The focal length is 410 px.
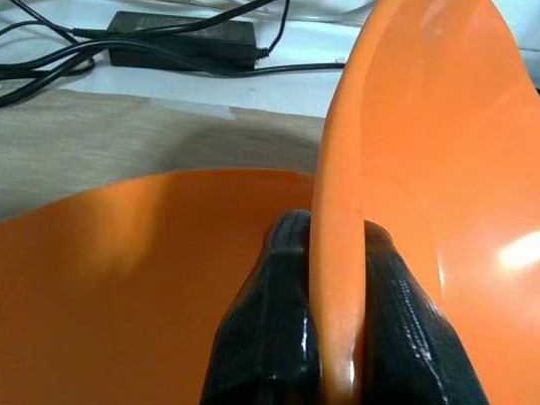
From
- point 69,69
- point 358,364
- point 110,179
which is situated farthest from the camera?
point 69,69

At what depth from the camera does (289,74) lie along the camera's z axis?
40.2 centimetres

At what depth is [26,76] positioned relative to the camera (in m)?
0.316

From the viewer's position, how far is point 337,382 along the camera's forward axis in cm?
5.9

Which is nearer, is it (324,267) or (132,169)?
(324,267)

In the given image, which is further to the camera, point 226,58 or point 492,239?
point 226,58

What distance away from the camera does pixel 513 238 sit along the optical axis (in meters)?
0.187

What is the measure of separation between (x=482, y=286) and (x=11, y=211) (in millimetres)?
248

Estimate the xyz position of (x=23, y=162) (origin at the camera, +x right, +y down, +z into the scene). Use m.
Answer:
(-0.158, -0.026, 0.267)

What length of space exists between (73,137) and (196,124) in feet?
0.287

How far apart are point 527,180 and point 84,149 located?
0.876ft

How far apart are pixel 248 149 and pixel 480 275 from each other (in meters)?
0.182

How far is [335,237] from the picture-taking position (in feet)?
0.217

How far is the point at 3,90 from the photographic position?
0.311 metres

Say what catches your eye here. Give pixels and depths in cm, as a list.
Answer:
- power adapter (181, 32): 36.9 cm

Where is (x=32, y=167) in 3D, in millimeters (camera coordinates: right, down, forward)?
(-151, -22, 264)

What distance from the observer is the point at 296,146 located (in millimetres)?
316

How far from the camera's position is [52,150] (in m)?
0.279
